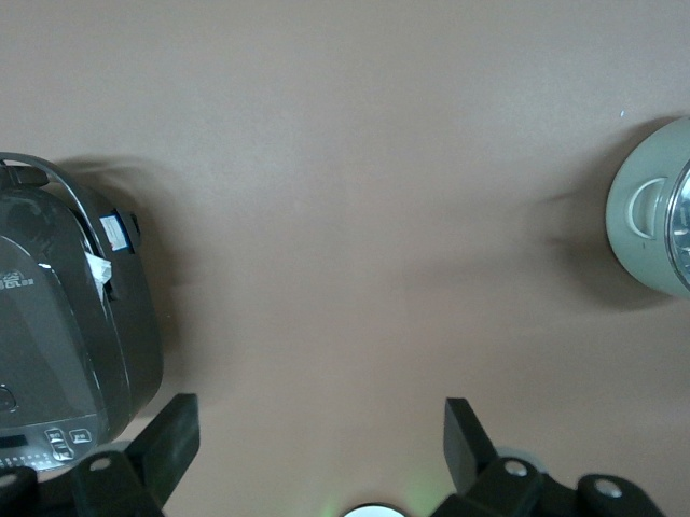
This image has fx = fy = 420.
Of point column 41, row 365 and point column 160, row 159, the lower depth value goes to point column 41, row 365.
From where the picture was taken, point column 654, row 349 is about 646 millimeters away.
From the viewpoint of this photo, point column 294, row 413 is 681 millimeters away.
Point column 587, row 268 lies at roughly 622 millimeters from the camera.
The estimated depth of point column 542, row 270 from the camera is 625 millimeters.
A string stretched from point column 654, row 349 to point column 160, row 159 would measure 804 millimeters.
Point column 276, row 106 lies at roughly 582 millimeters from the camera.
